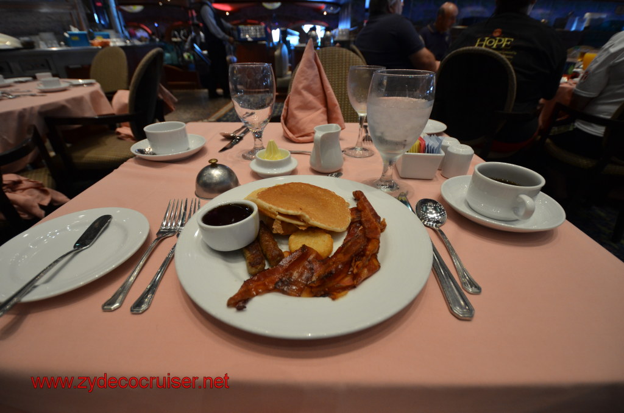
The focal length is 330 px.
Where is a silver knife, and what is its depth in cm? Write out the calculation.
Location: (446, 279)
Edge pixels: (400, 194), (468, 319)
Apparent size = sqrt((468 - 400)^2 + (319 - 194)^2) = 142 px
True size: about 15.0 cm
Distance from the camera = focal length * true size / apparent size = 330 * 15.0 / 142 = 34.9 cm
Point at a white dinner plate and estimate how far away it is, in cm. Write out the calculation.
Location: (310, 312)
Edge pixels: (183, 284), (432, 259)
Apparent size = sqrt((432 - 183)^2 + (284 - 259)^2) = 250 px
True size: about 24.8 cm
Distance from the camera = focal length * true size / apparent size = 330 * 24.8 / 250 = 32.7 cm
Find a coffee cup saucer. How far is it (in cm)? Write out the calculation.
Location: (532, 225)
Edge pixels: (442, 196), (562, 222)
Apparent size = sqrt((562 - 442)^2 + (222 - 196)^2) = 123 px
True size: about 16.9 cm
Distance from the camera = focal length * true size / apparent size = 330 * 16.9 / 123 = 45.3 cm
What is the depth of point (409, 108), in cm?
45.4
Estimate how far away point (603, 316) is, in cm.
31.6
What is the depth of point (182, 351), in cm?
29.2
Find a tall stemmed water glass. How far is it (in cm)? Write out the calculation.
Location: (397, 117)
Edge pixels: (382, 190), (406, 69)
Apparent size = sqrt((406 - 382)^2 + (190 - 69)^2) = 123 px
True size: about 17.6 cm
Distance from the camera = focal length * true size / apparent size = 330 * 17.6 / 123 = 47.2 cm
